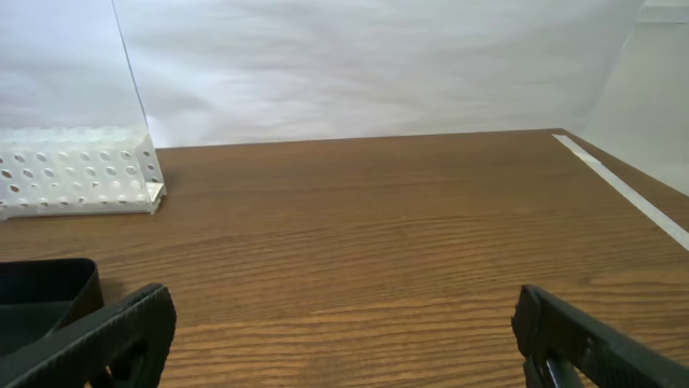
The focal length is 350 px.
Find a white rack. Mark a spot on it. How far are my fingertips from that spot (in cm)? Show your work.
Where the fingertips would meet: pixel (346, 302), depth ≈ 9.8 cm
White rack: pixel (75, 170), depth ≈ 40.4 cm
Ahead = object depth - fingertip depth = 40.4 - 9.8 = 30.6 cm
Right of the fingertips ≈ -31.2 cm
Down from the fingertips ≈ -6.0 cm
Straight-line distance = √(ahead² + right² + down²) = √(30.6² + (-31.2)² + (-6.0)²) = 44.1 cm
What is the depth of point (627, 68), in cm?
66.7
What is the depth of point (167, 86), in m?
0.545
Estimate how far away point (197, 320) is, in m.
0.302
